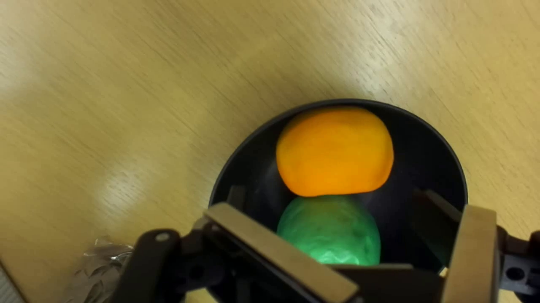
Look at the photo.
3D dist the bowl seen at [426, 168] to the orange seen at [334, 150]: 7.6 centimeters
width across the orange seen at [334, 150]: 7.8 centimeters
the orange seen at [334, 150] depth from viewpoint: 19.7 centimeters
